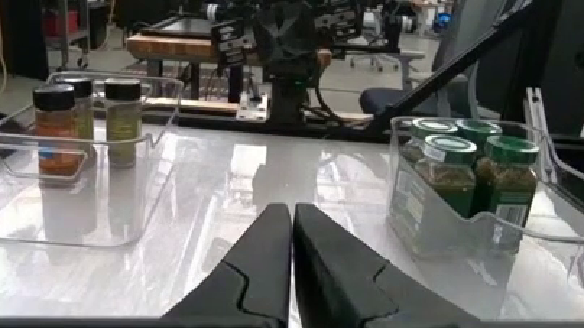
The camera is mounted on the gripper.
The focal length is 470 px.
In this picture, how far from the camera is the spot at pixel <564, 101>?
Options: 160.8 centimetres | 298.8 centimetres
298.8 centimetres
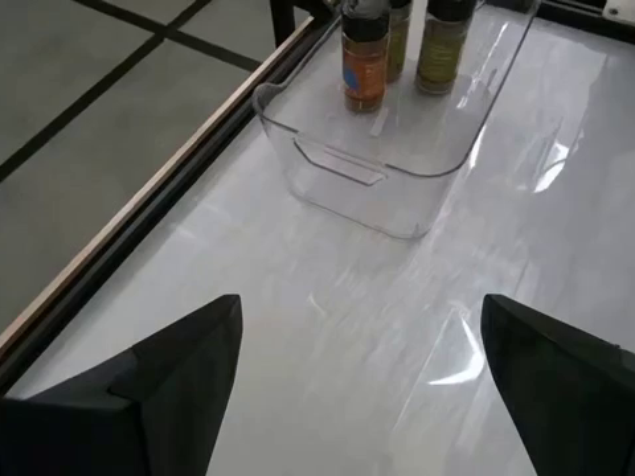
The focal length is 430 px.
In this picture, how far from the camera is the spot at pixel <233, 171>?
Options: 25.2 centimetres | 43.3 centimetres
43.3 centimetres
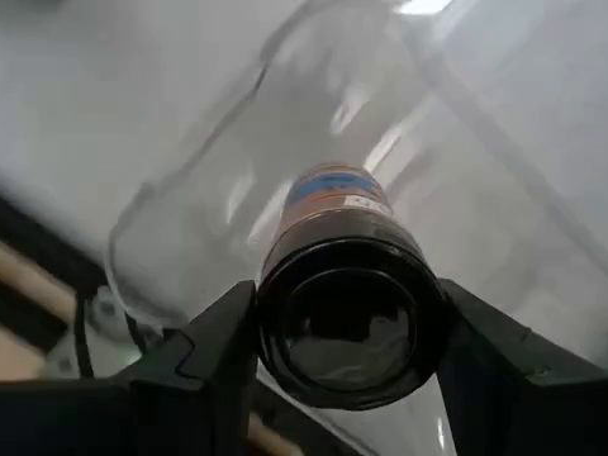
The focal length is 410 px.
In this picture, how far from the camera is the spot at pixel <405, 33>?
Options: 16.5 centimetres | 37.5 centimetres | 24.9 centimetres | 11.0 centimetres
24.9 centimetres
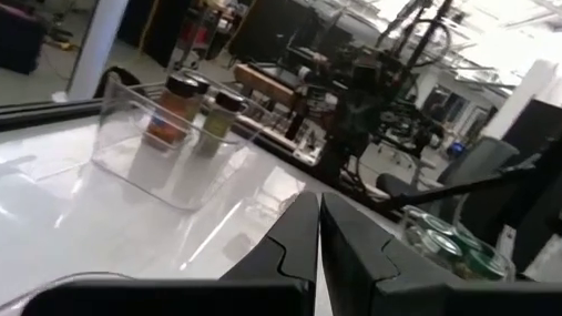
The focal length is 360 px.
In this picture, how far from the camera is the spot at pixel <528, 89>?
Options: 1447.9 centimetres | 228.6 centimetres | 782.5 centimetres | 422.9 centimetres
422.9 centimetres
